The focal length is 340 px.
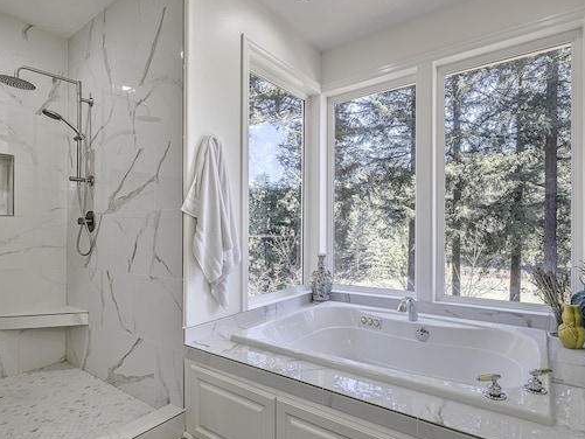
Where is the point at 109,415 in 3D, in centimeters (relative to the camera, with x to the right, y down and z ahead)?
(-107, 115, 203)

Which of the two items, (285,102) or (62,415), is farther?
(285,102)

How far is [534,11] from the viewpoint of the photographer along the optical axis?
199cm

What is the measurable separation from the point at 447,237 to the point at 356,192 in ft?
2.75

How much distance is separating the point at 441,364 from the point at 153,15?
2804 mm

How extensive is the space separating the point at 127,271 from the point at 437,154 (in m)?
2.30

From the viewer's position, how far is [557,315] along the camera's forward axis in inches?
70.5

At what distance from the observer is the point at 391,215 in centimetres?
266

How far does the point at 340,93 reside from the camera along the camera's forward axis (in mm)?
2960

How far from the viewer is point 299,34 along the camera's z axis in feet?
8.89

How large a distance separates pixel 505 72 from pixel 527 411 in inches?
82.8

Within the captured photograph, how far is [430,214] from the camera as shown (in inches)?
94.3

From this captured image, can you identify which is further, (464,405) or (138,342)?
(138,342)

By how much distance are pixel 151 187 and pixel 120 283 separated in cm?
71

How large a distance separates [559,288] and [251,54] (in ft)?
7.89

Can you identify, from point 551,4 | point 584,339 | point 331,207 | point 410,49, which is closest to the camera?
point 584,339

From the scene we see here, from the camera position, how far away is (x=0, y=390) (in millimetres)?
2378

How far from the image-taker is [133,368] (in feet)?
7.30

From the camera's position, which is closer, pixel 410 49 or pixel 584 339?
pixel 584 339

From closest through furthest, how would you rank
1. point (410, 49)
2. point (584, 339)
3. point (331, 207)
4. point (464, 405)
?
point (464, 405), point (584, 339), point (410, 49), point (331, 207)

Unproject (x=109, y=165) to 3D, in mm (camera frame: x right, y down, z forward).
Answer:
(-1273, -378, 2446)

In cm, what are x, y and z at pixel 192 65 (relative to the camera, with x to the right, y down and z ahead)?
(-56, -86, 195)

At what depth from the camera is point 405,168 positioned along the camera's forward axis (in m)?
2.60
